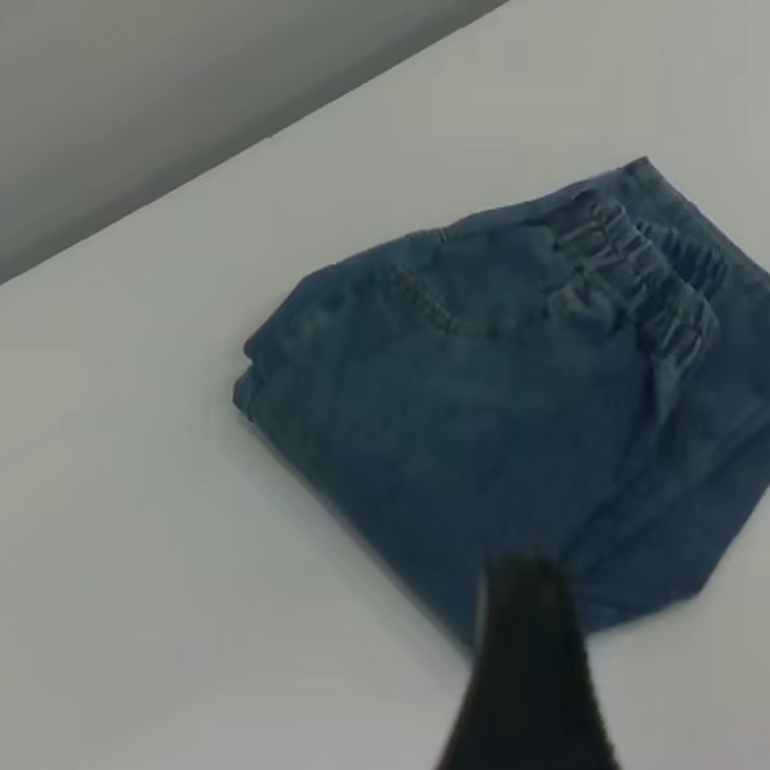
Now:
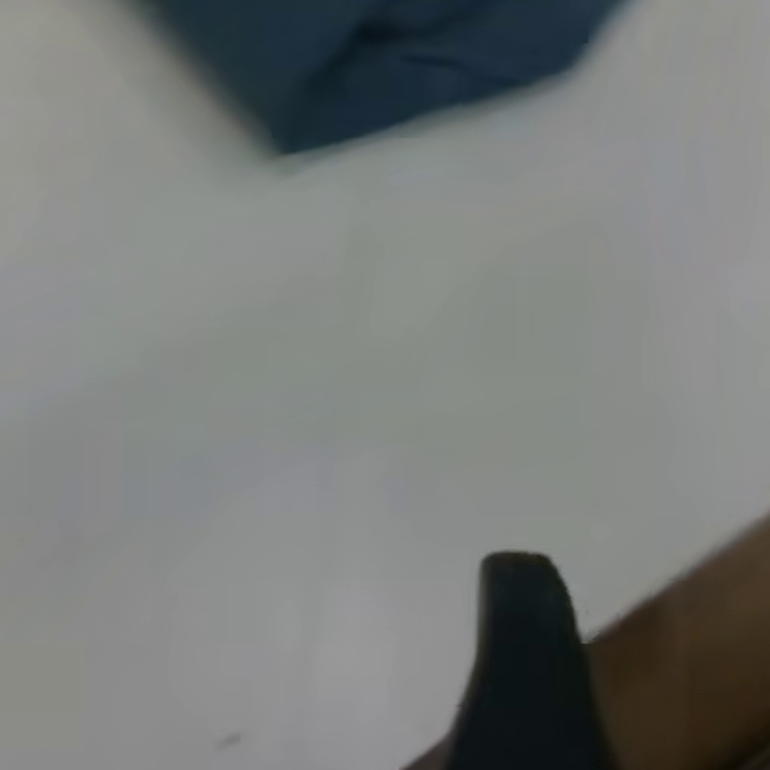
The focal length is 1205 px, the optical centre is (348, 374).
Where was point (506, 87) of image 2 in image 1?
[649, 616]
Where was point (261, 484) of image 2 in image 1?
out of view
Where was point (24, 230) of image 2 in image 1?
[305, 748]
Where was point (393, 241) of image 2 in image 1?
hidden
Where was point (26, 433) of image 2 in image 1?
out of view
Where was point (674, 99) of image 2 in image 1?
out of view
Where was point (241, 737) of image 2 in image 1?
out of view
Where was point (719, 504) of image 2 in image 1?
out of view
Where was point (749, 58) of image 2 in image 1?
out of view
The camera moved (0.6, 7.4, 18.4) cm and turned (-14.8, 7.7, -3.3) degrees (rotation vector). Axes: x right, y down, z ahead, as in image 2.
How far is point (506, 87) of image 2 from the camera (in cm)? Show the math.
In image 1: (649, 616)
Lens distortion: small
With the camera's turn undone = (649, 616) rotated by (14.8, -7.7, 3.3) degrees = (472, 311)
Disparity in y = 311 − 87 = 224 px
Pixels from centre = 311 − 374 = -63 px
Depth = (focal length × move down − pixels from centre × move ahead) ÷ disparity = (1205 × 7.4 − (-63) × 18.4) ÷ 224 = (8917 − (-1159.2)) ÷ 224 = 10076.2 ÷ 224 = 45.0 cm
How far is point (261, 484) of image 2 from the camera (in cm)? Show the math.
In image 1: out of view, so can't triangulate
Estimated depth ≈ 40.5 cm
